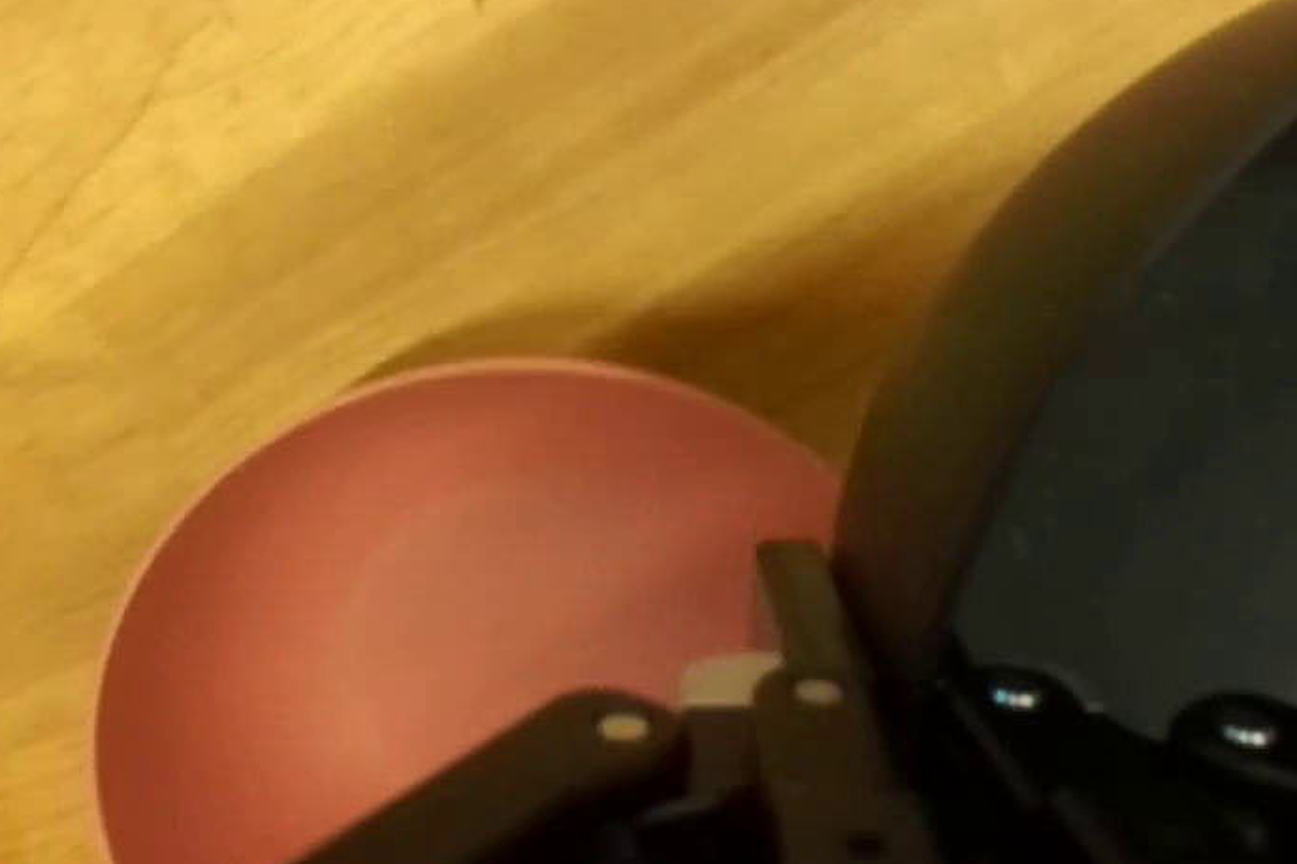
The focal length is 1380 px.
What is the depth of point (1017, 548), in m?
0.20
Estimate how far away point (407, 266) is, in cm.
31.0
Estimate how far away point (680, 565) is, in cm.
31.2
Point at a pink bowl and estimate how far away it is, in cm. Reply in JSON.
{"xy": [464, 556], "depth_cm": 31.5}
